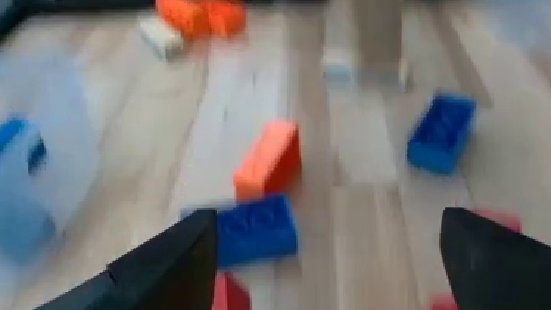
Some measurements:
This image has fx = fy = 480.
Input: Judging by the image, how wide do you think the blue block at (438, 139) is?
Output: About 3.4 centimetres
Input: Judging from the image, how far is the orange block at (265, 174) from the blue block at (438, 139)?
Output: About 12.1 centimetres
